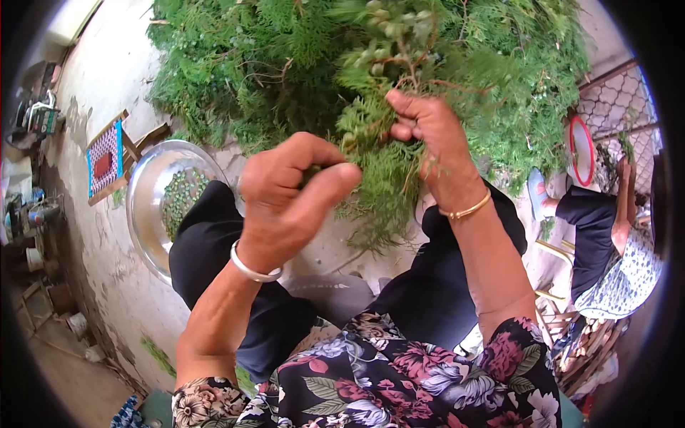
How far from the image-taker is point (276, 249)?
15.3cm

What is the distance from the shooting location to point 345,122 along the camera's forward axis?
0.228 metres

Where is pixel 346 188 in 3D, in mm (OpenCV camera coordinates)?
(9, -12, 151)

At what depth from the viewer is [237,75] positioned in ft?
1.646

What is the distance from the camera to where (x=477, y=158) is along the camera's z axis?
65.5 centimetres

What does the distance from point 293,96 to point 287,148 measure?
455 mm

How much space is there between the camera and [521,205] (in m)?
0.672

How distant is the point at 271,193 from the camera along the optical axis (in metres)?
0.136

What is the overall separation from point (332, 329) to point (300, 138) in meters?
0.316

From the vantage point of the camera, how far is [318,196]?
14.3cm

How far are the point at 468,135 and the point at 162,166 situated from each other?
104.6 cm

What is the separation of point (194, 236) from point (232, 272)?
11.6cm

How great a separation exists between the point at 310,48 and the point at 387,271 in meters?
0.670

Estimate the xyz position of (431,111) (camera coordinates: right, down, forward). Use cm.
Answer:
(9.1, -8.7, 17.5)

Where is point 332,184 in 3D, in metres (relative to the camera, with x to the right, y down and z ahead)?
(-0.001, -0.014, 0.147)

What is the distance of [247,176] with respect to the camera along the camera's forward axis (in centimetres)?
13.5

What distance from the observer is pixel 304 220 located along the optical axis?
0.460 feet
